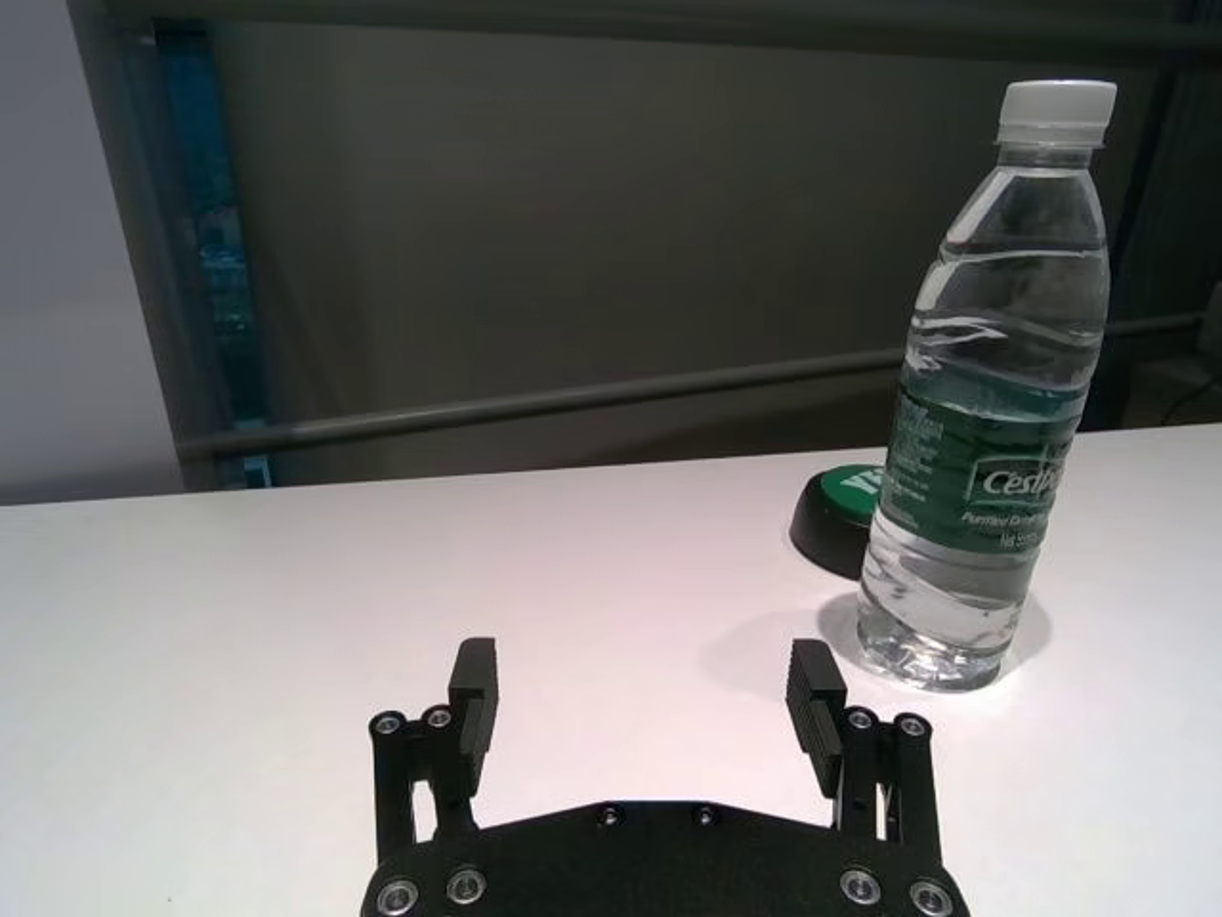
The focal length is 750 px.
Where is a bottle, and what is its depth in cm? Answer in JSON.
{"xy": [1012, 300], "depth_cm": 25.6}
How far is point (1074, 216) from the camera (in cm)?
25.0
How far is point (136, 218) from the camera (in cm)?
48.4
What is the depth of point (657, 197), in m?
0.897
